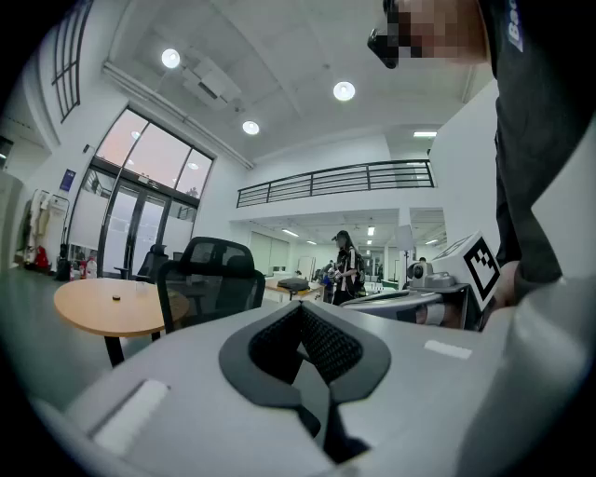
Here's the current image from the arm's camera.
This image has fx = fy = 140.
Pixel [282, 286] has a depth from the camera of 1941mm.
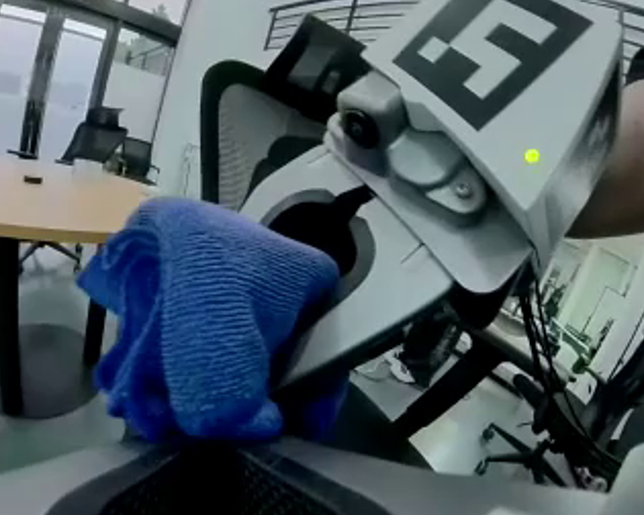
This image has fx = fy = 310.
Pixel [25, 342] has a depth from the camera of 885mm.
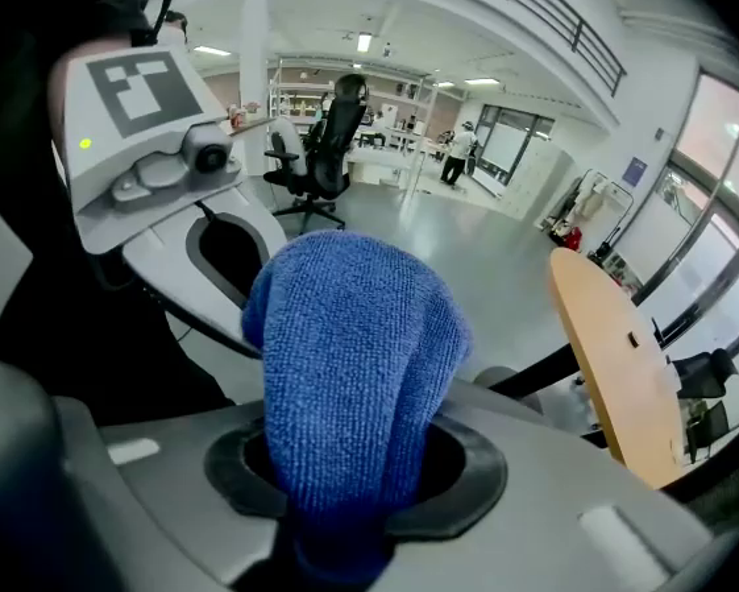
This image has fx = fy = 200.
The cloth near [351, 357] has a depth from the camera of 62mm.
